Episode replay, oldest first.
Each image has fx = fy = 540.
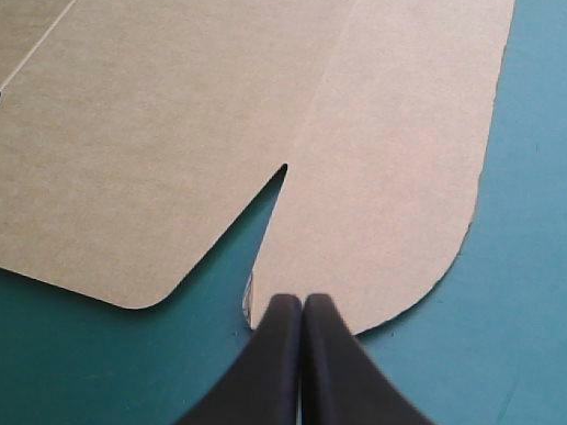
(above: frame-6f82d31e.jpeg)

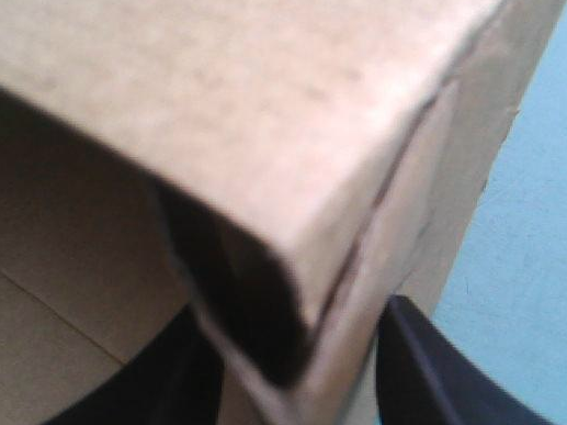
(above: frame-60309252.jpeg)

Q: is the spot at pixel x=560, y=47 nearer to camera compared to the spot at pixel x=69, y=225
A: no
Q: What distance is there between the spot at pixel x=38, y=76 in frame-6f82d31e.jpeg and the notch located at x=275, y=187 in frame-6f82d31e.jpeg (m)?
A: about 0.170 m
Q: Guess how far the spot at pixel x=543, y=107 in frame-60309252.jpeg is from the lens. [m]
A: about 0.300 m
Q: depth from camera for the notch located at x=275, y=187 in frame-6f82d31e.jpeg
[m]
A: about 0.288 m
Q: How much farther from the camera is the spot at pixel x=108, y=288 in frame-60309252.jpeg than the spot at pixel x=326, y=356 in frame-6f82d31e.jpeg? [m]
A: 0.159 m
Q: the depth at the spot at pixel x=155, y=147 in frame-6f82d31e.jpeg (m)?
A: about 0.306 m
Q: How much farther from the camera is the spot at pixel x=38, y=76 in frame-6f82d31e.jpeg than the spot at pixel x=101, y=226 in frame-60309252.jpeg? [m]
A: 0.069 m
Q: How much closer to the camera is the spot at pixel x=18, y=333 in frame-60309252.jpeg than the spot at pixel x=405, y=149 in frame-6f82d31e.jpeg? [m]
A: 0.054 m
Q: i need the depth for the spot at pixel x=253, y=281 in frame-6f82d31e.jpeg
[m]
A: about 0.263 m
